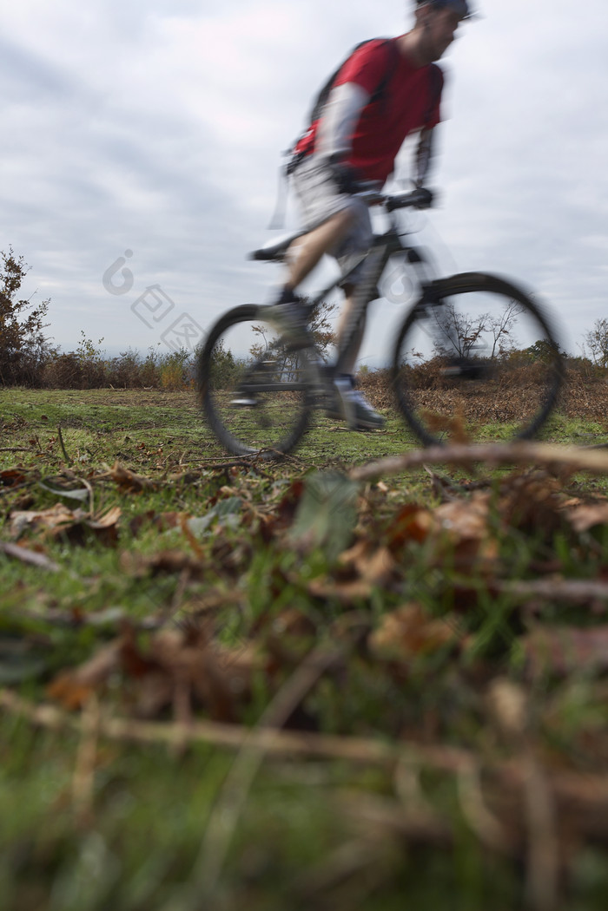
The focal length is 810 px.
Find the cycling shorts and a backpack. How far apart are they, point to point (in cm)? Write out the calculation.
Cycling shorts: at (330, 205), depth ≈ 317.5 cm
Backpack: at (329, 86), depth ≈ 319.6 cm
Offset across the image ≈ 47.6 cm
Depth offset = 319.6 − 317.5 = 2.1 cm
Distance = √(offset across the image² + depth offset²) = √(47.6² + 2.1²) = 47.6 cm
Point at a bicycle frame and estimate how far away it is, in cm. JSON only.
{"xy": [373, 279], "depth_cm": 328.6}
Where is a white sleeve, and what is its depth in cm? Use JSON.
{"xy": [341, 120], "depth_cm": 305.0}
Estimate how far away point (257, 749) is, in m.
1.259
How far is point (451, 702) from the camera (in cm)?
132.6
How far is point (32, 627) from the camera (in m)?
1.469
